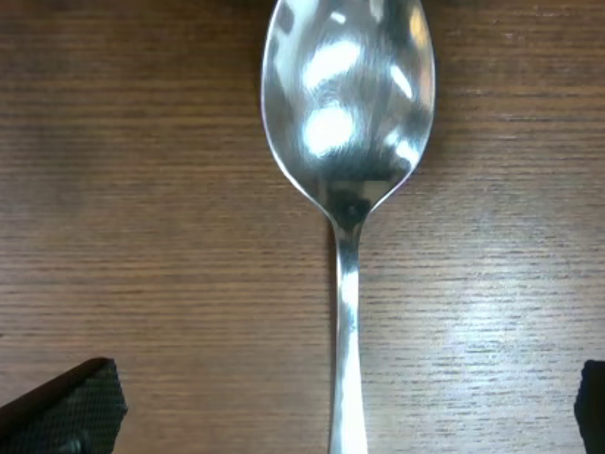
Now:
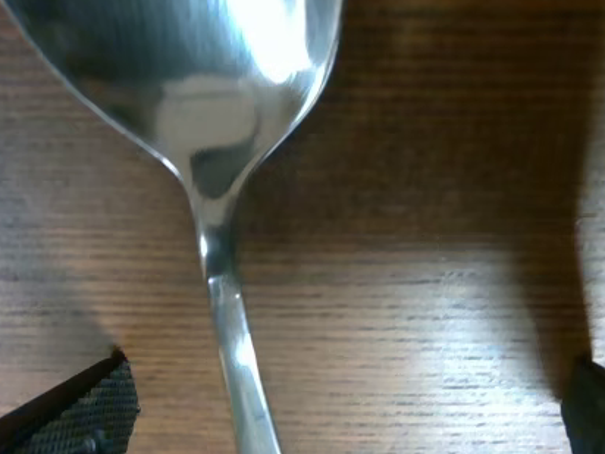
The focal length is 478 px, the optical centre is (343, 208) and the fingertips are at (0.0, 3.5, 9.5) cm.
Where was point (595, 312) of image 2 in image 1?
[560, 297]
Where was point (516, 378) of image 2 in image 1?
[514, 343]
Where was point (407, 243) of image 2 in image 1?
[448, 254]
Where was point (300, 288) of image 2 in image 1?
[384, 284]
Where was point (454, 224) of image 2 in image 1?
[476, 243]
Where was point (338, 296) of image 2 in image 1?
[407, 289]
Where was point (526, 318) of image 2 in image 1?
[520, 301]
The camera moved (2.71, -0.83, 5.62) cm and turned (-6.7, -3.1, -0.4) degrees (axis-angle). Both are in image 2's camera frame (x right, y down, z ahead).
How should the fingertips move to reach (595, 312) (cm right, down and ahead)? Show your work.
Same point in image 1: (560, 297)
Lens distortion: small
With the camera's turn undone = (560, 297) rotated by (6.7, 3.1, 0.4) degrees = (588, 243)
Parallax in y = 243 − 312 = -69 px
Pixels from centre = 243 − 208 = 35 px
Depth = (focal length × move down − pixels from centre × move ahead) / parallax = (478 × (-0.83) − 35 × 5.62) / (-69) = (-396.74 − 196.7) / (-69) = -593.44 / (-69) = 8.6 cm
Right of the camera = (x − centre x) × depth / focal length = (595 − 343) × 8.6 / 478 = 4.5 cm
Down from the camera = (y − centre y) × depth / focal length = (312 − 208) × 8.6 / 478 = 1.9 cm
Offset = (right, down, depth) − fingertips = (4.5, 1.9, 8.6) − (0.0, 3.5, 9.5) = (4.5, -1.6, -0.9) cm
Would closing now pinch that exact spot? no
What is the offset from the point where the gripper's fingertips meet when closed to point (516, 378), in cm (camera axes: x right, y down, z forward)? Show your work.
Same point in image 1: (514, 343)
Lens distortion: small
With the camera's turn undone = (514, 343) rotated by (6.7, 3.1, 0.4) degrees = (538, 288)
Parallax in y = 288 − 378 = -90 px
Pixels from centre = 288 − 208 = 80 px
Depth = (focal length × move down − pixels from centre × move ahead) / parallax = (478 × (-0.83) − 80 × 5.62) / (-90) = (-396.74 − 449.6) / (-90) = -846.34 / (-90) = 9.4 cm
Right of the camera = (x − centre x) × depth / focal length = (516 − 343) × 9.4 / 478 = 3.4 cm
Down from the camera = (y − centre y) × depth / focal length = (378 − 208) × 9.4 / 478 = 3.3 cm
Offset = (right, down, depth) − fingertips = (3.4, 3.3, 9.4) − (0.0, 3.5, 9.5) = (3.4, -0.2, -0.1) cm
Would closing now pinch that exact spot? maybe
